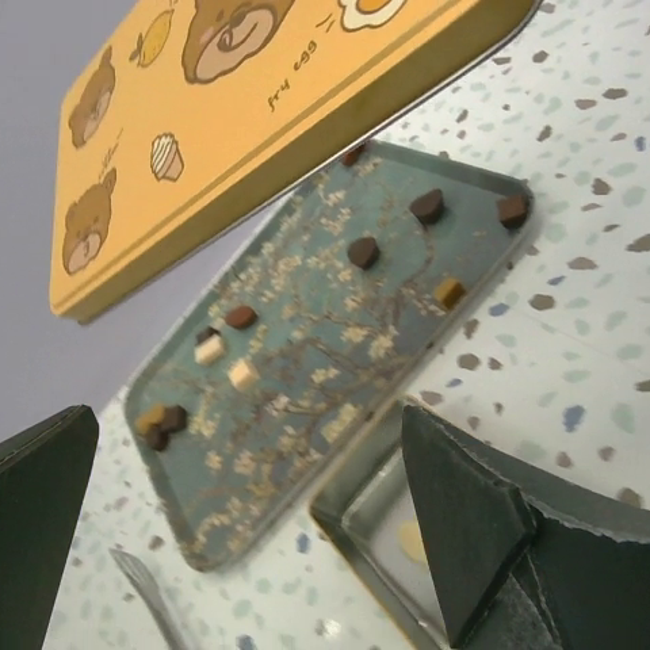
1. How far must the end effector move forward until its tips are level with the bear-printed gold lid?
approximately 67 millimeters
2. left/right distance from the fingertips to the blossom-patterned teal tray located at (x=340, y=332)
right: 73 millimeters
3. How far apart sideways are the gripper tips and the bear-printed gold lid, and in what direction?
left: 10 millimeters
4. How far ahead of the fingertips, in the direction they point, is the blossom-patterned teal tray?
approximately 256 millimeters
